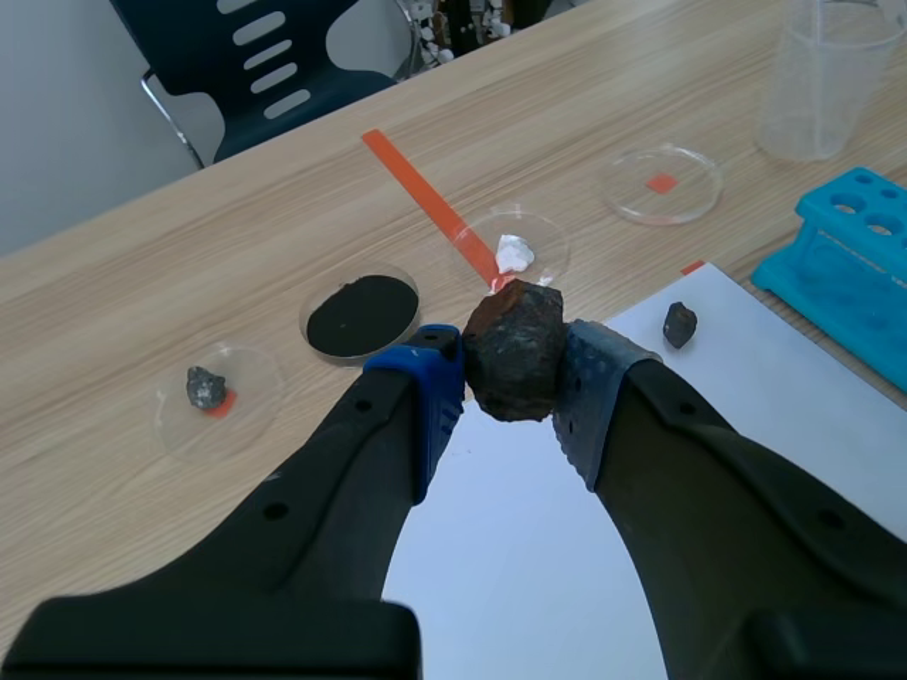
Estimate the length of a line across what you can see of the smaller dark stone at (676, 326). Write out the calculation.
Real size ~ 2.2 cm
Edge pixels: (667, 339), (689, 310)
Size in the image = sqrt((689 - 667)**2 + (339 - 310)**2) = 36 px
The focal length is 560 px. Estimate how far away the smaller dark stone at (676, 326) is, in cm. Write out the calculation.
Depth = focal length * real size / size in the image = 560 * 2.2 / 36 = 34.2 cm
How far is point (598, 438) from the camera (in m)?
0.123
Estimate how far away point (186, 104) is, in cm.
107.4
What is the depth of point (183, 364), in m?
0.405
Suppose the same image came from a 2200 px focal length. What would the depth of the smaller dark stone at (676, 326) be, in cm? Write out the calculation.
Depth = focal length * real size / size in the image = 2200 * 2.2 / 36 = 134.4 cm
